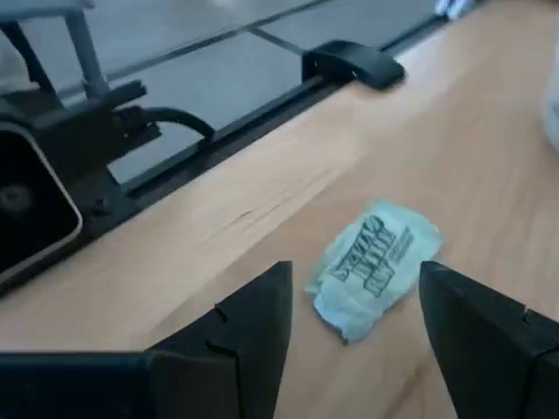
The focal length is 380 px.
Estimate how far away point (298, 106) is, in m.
0.20
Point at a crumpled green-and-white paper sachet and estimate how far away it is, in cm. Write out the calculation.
Position in the image: (372, 268)
Endpoints: (339, 233), (403, 297)
Size in pixels = √((403 - 339)² + (297 - 233)²) = 91 px
Actual size ≈ 3.1 cm
Depth = focal length × actual size / size in pixels = 380 × 3.1 / 91 = 12.9 cm
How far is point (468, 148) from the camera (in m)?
0.18
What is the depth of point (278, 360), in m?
0.09
